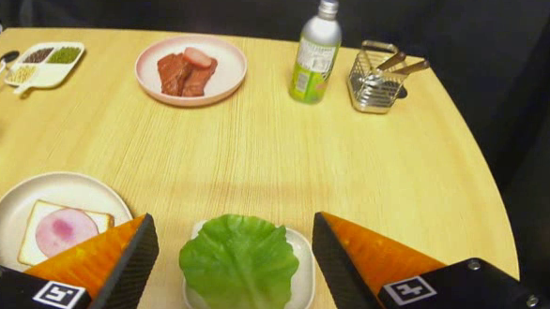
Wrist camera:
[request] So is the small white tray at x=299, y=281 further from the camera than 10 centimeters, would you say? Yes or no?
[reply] yes
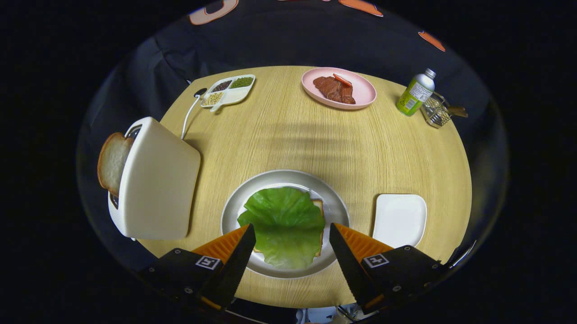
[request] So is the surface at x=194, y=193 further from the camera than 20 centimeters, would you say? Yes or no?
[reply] yes
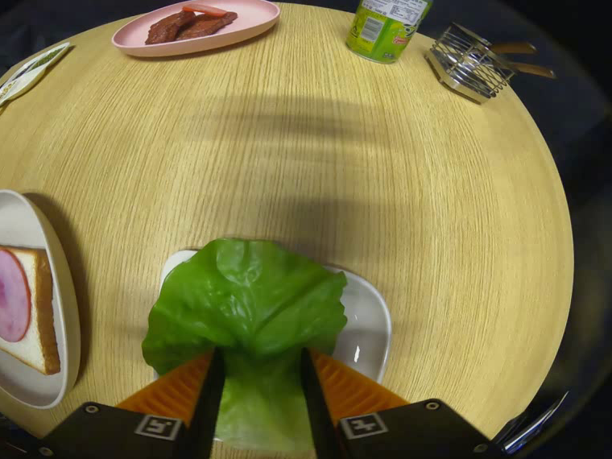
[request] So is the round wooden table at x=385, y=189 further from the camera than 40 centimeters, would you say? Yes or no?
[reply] no
